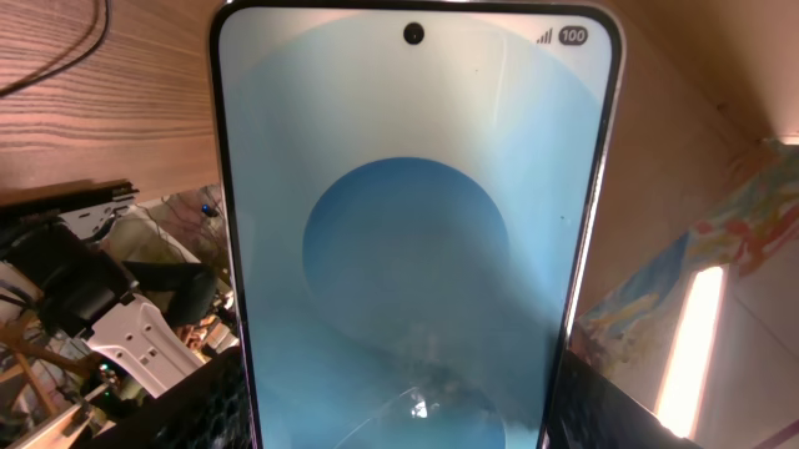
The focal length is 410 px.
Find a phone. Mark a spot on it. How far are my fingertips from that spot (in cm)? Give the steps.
Where the fingertips would meet: pixel (396, 368), depth ≈ 9.5 cm
Phone: pixel (415, 114), depth ≈ 7.1 cm
Ahead = object depth - fingertip depth = 7.1 - 9.5 = -2.4 cm
Right of the fingertips ≈ 0.3 cm
Down from the fingertips ≈ -5.3 cm
Distance = √(ahead² + right² + down²) = √((-2.4)² + 0.3² + (-5.3)²) = 5.8 cm
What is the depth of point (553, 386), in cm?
8.8
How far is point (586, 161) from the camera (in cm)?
7.2
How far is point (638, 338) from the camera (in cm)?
226.9
